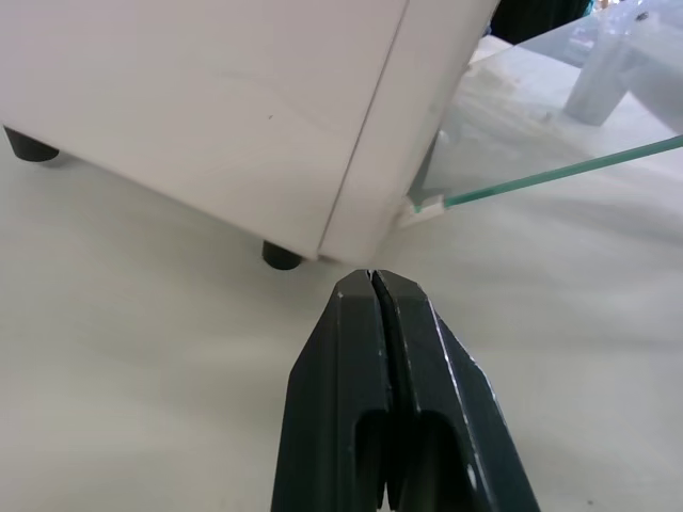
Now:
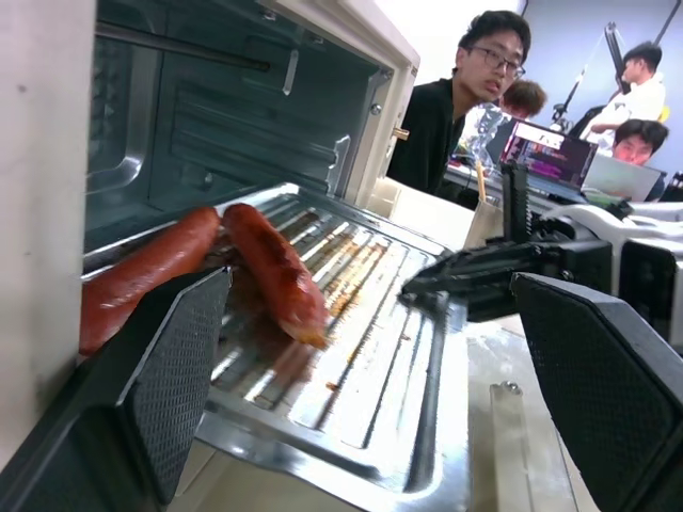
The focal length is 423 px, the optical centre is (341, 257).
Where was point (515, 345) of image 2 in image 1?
[637, 183]
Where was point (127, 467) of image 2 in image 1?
on the gripper
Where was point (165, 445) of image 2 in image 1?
on the gripper
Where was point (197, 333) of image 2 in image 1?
on the gripper
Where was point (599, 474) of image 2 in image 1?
on the gripper
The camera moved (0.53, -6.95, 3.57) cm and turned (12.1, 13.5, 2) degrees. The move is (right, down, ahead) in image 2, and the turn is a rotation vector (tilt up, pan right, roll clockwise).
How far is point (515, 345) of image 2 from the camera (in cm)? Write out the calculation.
Match in image 1: (637, 183)
Lens distortion: small
Without the rotation = (637, 183) rotated by (-12.1, -13.5, -2) degrees = (503, 269)
Shift in y = 269 − 345 = -76 px
Pixels from centre = 269 − 257 = 12 px
Depth = (focal length × move down − pixels from centre × move ahead) / shift = (423 × (-6.95) − 12 × 3.57) / (-76) = (-2939.85 − 42.84) / (-76) = -2982.69 / (-76) = 39.2 cm
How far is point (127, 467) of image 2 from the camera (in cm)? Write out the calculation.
Match in image 1: it moves with the camera, so can't triangulate
Estimated depth ≈ 6.2 cm
